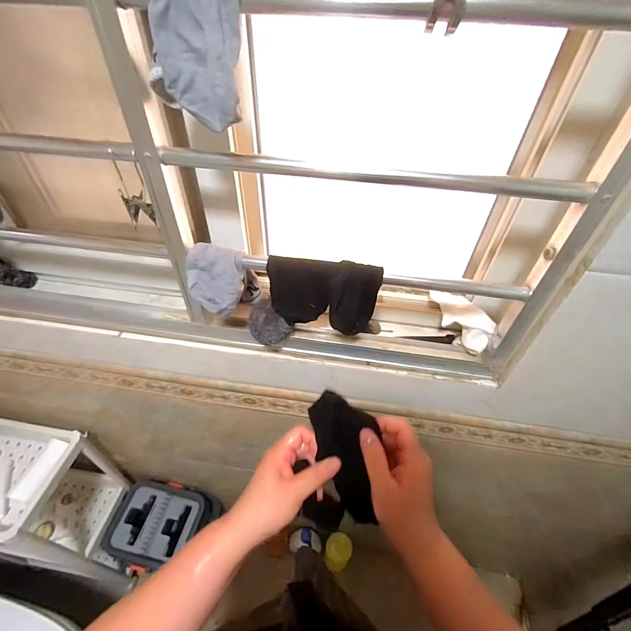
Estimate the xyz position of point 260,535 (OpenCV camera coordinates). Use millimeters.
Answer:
(-53, 212, 325)

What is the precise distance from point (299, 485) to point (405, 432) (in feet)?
0.398

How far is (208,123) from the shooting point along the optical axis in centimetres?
30.0

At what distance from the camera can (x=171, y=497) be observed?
104.1 centimetres

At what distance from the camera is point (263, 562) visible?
1196mm

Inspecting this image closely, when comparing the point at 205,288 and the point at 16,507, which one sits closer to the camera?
the point at 205,288

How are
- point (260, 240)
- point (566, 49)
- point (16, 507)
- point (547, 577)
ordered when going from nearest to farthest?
1. point (566, 49)
2. point (260, 240)
3. point (16, 507)
4. point (547, 577)

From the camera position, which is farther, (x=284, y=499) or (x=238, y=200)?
(x=238, y=200)

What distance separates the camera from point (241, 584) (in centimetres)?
115.9

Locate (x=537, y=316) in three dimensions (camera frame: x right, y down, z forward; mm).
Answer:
(274, 2, 416)

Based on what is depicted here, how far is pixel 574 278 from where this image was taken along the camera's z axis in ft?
1.186

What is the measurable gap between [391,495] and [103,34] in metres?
0.482

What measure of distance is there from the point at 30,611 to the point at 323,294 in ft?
4.040

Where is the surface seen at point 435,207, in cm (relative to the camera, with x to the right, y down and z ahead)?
(21.2, -19.2, 59.6)

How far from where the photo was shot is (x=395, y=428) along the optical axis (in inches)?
13.73

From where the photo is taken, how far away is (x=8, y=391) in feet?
2.794

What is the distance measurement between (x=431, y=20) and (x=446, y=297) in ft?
1.196

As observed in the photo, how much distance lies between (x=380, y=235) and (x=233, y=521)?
51.8 cm

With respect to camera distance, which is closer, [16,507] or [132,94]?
[132,94]

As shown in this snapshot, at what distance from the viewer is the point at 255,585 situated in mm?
1163

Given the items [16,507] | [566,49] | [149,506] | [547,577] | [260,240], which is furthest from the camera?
[547,577]

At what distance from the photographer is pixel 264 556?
1.205 meters

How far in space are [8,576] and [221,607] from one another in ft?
2.146
